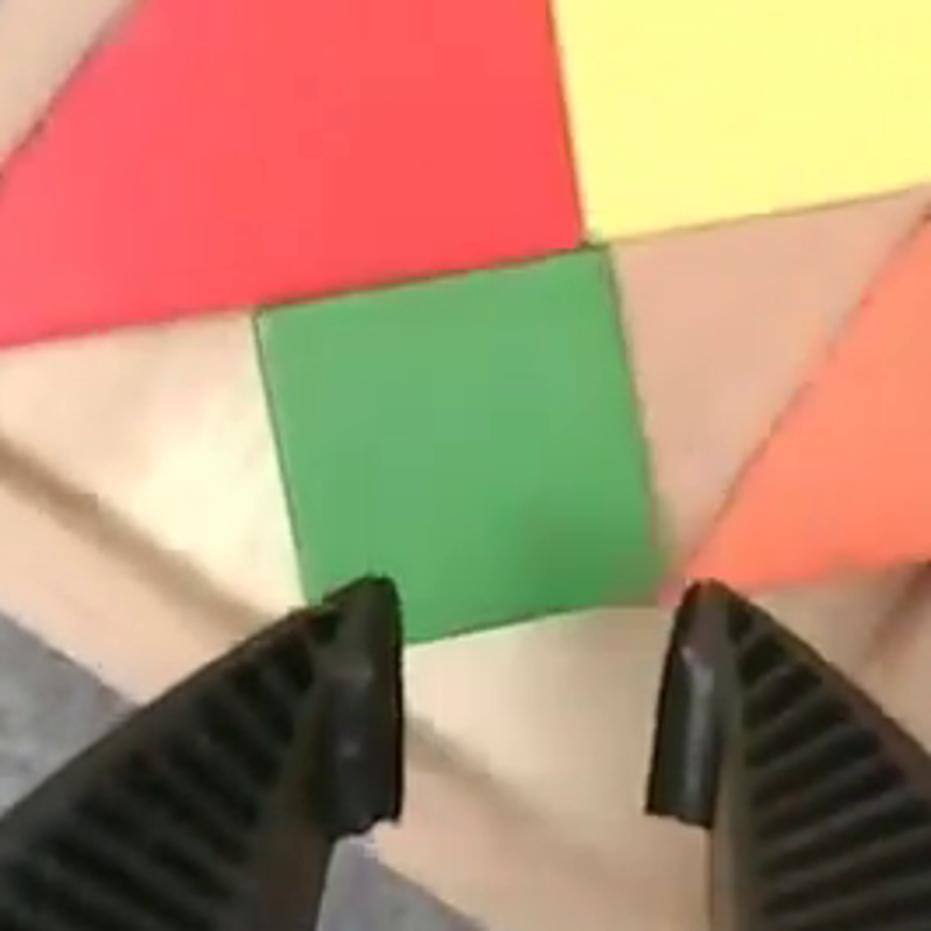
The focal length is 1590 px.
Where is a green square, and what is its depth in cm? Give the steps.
Location: (456, 414)
Edges: (288, 486), (639, 422)
Apparent size = √((639 − 288)² + (486 − 422)²) = 357 px
Real size ≈ 3.7 cm
Depth = focal length × real size / apparent size = 1590 × 3.7 / 357 = 16.5 cm
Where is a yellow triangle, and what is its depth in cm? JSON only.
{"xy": [806, 22], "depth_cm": 16.6}
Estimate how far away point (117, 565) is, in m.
0.16
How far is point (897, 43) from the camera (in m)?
0.17
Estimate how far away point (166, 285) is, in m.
0.16
